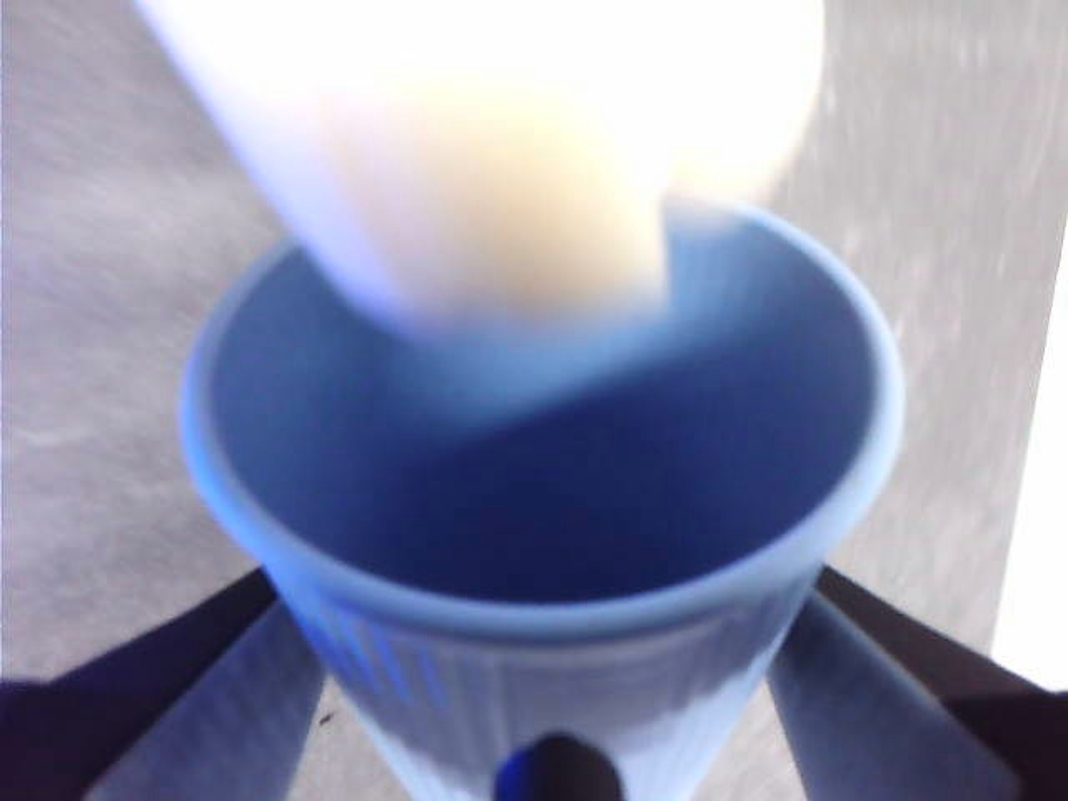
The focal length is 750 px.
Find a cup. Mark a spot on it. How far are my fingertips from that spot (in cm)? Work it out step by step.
Where the fingertips would meet: pixel (546, 543), depth: about 13.4 cm
Cup: pixel (543, 534), depth: about 14.6 cm
Ahead = object depth - fingertip depth = 14.6 - 13.4 = 1.2 cm
Right of the fingertips: about -0.1 cm
Down from the fingertips: about 0.1 cm
Straight-line distance = sqrt(ahead^2 + right^2 + down^2) = sqrt(1.2^2 + (-0.1)^2 + 0.1^2) = 1.2 cm
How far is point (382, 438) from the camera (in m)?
0.118
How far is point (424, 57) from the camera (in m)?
0.118
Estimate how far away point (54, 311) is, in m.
0.163
